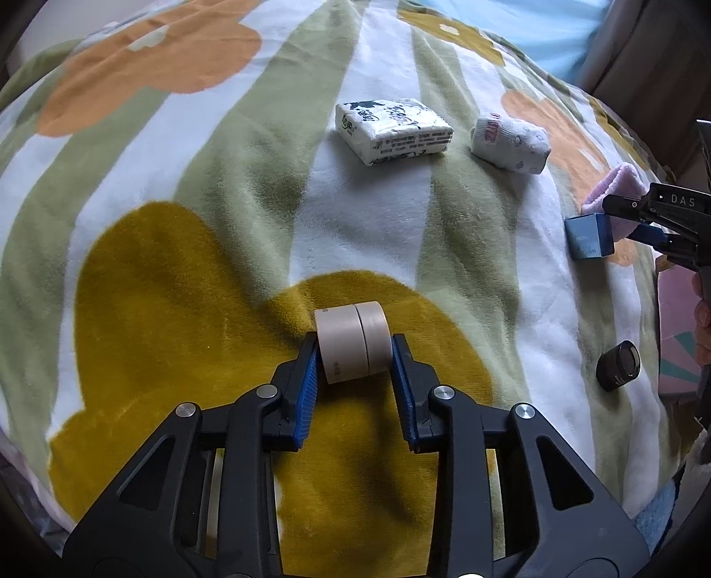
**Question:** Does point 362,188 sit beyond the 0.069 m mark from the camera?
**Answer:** Yes

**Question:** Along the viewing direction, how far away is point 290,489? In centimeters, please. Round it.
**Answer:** About 8 cm

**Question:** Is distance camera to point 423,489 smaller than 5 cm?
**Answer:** No

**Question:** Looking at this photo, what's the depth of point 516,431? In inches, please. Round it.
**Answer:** About 2 in

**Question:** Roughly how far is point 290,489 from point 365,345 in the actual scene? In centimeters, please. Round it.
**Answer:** About 7 cm

